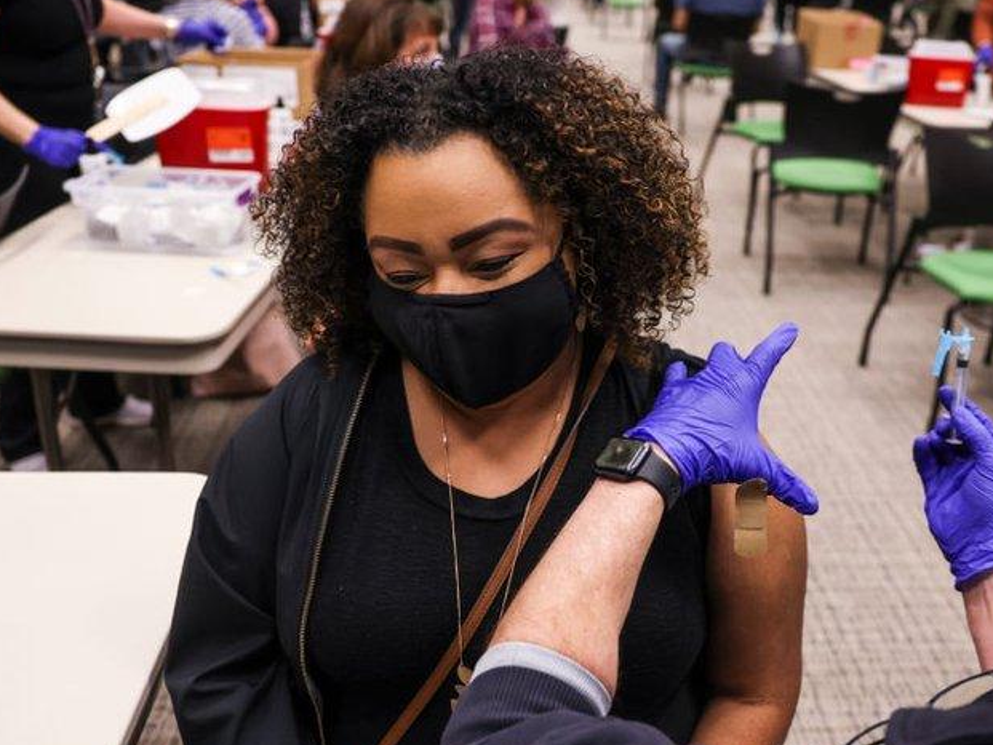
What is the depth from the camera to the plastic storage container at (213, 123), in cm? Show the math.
Edge pixels: (155, 139), (269, 139)
Actual span across the view: about 30.0 cm
Apparent span = 269 - 155 = 114 px
Focal length: about 990 px
Depth = focal length * actual span / apparent span = 990 * 30.0 / 114 = 260.5 cm
